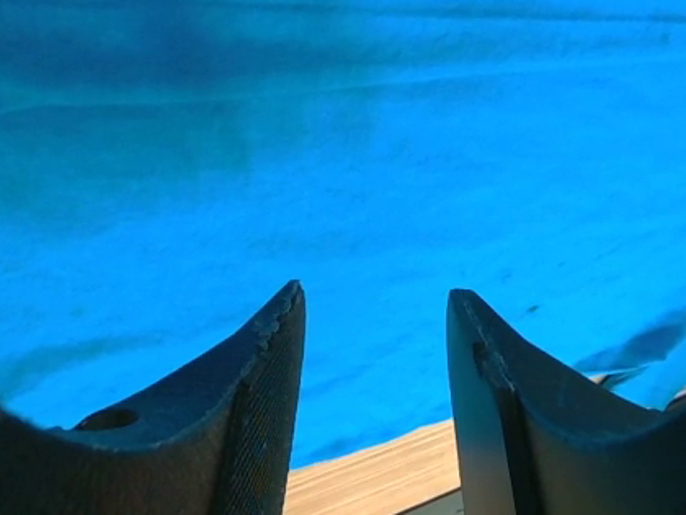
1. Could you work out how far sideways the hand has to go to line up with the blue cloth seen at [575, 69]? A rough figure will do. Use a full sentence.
Measured left/right from the fingertips, the blue cloth seen at [575, 69] sits 0.06 m right.
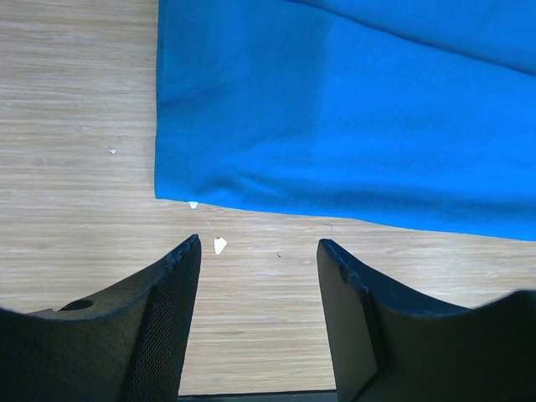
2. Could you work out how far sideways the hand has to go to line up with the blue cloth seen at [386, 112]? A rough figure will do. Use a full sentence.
Measured left/right from the fingertips, the blue cloth seen at [386, 112] sits 0.08 m right.
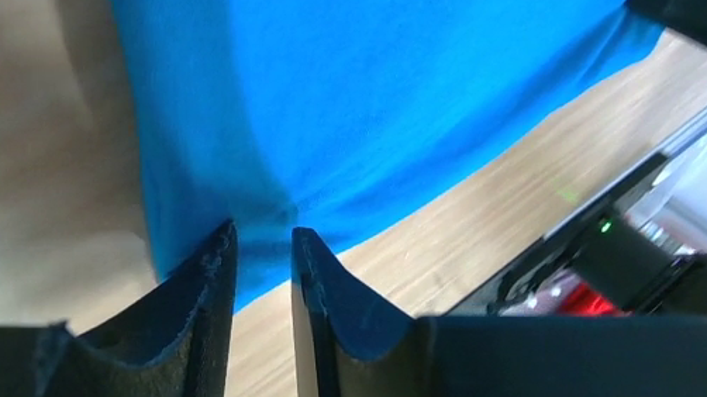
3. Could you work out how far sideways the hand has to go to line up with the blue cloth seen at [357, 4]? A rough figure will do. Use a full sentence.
Measured left/right from the fingertips, the blue cloth seen at [357, 4] sits 0.02 m right.
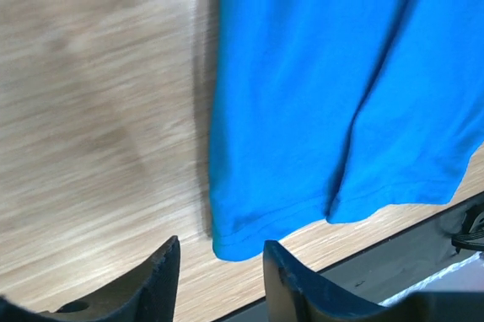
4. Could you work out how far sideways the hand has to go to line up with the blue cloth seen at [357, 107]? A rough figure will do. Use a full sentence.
Measured left/right from the fingertips, the blue cloth seen at [357, 107] sits 0.07 m right.
